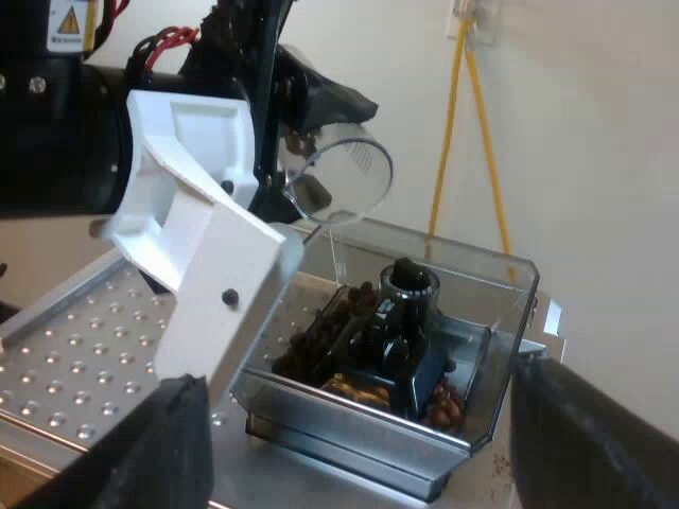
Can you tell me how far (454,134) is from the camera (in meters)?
1.072

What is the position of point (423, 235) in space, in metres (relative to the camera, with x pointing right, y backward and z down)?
(0.047, -0.404, -0.019)

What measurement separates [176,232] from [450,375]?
193mm

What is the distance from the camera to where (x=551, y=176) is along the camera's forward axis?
105.1 centimetres

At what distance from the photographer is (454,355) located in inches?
15.21

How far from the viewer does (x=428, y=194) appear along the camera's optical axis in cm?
114.4

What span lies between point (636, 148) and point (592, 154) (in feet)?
0.201

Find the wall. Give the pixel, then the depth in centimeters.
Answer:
(594, 158), 101.3 centimeters

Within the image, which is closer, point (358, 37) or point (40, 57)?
point (40, 57)

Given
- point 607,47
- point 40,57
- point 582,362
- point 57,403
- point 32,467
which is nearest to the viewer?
point 40,57

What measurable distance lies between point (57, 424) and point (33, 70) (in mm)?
182

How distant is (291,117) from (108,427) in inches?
7.01

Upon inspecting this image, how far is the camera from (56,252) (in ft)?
5.003

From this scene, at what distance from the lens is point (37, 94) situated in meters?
0.219

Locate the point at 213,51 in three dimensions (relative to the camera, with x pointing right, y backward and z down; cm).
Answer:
(-5.6, -27.0, -8.9)

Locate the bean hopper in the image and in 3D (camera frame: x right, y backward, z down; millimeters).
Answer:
(499,293), at (90, -391, 16)

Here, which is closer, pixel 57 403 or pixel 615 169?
pixel 57 403

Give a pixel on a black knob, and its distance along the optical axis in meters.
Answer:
(410, 284), 0.362 meters

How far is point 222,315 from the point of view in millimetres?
229

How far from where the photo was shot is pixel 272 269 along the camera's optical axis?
219mm
